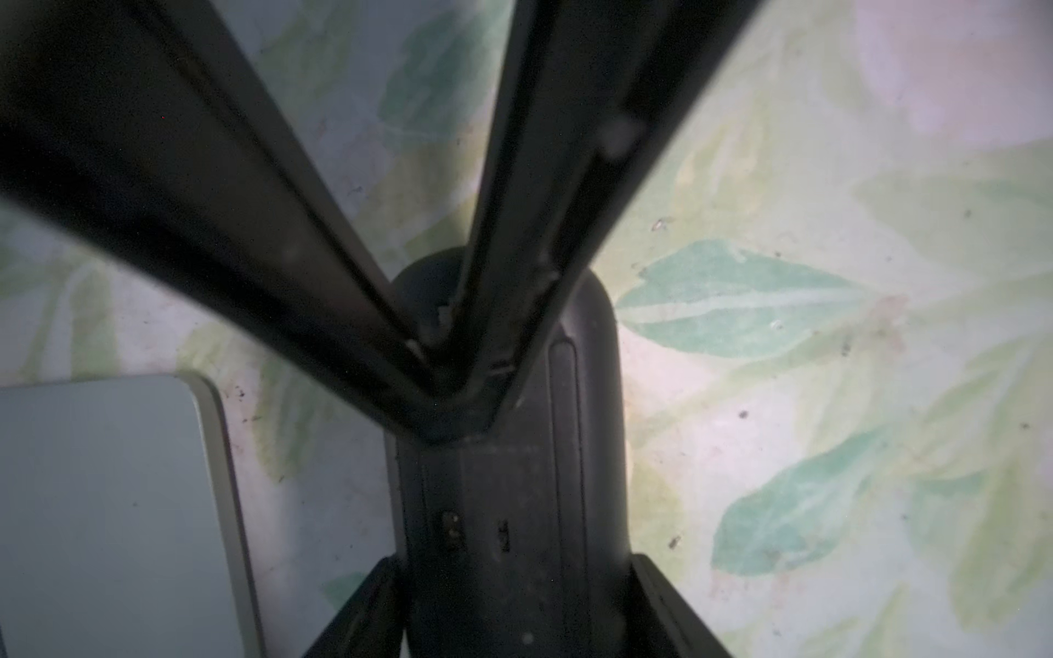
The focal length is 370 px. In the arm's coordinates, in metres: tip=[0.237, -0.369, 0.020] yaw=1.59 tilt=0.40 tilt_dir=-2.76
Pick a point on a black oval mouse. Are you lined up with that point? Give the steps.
Black oval mouse: pixel (501, 513)
Going straight down, the gripper lands at: (515, 561)
Gap right in the image ≈ 0.000 m
Gap up in the image ≈ 0.024 m
Image right, in the arm's axes = (cos(yaw), sin(yaw)) = (cos(1.59), sin(1.59)) = (-0.019, 1.000)
Image up, in the arm's axes = (-sin(yaw), cos(yaw)) = (-1.000, -0.019)
Move = gap right × image right + gap up × image up = 0.000 × (-0.019, 1.000) + 0.024 × (-1.000, -0.019) = (-0.024, 0.000) m
New position = tip + move = (0.237, -0.369) + (-0.024, 0.000) = (0.213, -0.369) m
Distance to move = √((-0.024)² + 0.000²) = 0.024 m
Lined up (within 0.02 m)? 0.024 ≥ 0.02, so no
